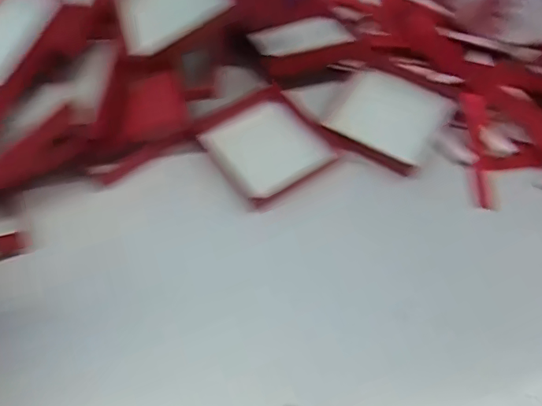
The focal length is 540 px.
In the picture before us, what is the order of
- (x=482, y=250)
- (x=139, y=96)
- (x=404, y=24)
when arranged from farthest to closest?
(x=404, y=24) > (x=482, y=250) > (x=139, y=96)

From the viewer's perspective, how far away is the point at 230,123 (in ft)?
1.549

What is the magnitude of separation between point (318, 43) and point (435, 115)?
0.422 ft

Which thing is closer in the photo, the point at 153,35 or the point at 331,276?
the point at 153,35

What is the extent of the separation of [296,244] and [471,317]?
0.536ft

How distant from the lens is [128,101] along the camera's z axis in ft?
1.402

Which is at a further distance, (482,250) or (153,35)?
(482,250)

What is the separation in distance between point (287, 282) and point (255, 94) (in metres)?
0.174

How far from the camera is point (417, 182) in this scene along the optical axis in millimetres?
466

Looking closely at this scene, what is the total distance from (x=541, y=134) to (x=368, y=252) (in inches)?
7.24

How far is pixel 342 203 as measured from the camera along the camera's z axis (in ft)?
1.571

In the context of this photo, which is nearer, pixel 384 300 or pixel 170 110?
pixel 170 110

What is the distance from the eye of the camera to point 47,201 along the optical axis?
43.8 cm

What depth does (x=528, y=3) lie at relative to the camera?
0.499m

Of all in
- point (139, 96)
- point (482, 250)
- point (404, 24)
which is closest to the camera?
point (139, 96)

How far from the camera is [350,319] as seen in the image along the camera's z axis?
497 mm

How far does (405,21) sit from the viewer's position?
551 millimetres

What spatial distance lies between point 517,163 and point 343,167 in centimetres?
15.4

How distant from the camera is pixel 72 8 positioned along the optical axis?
0.395 metres

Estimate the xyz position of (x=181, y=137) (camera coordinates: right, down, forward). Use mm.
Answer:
(-76, -56, 457)

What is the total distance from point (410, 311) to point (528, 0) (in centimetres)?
30.0

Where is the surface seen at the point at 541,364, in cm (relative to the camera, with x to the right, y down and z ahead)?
(21.5, 12.9, 44.2)

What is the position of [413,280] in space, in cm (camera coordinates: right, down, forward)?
(12.7, 6.9, 48.8)
